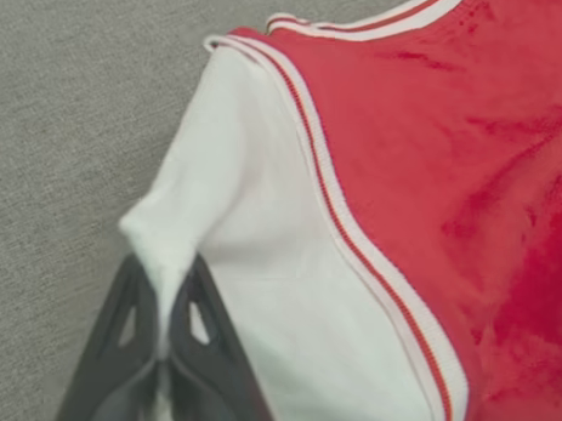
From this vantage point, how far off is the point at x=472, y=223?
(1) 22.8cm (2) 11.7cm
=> 1
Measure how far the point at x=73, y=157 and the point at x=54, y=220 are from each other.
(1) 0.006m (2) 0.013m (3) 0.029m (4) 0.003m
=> 3
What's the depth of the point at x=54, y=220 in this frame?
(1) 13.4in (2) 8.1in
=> 2
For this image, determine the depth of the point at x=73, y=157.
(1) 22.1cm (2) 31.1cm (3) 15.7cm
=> 1
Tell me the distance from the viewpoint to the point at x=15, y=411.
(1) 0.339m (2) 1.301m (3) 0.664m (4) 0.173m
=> 4
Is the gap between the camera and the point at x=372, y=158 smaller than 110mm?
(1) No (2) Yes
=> 1
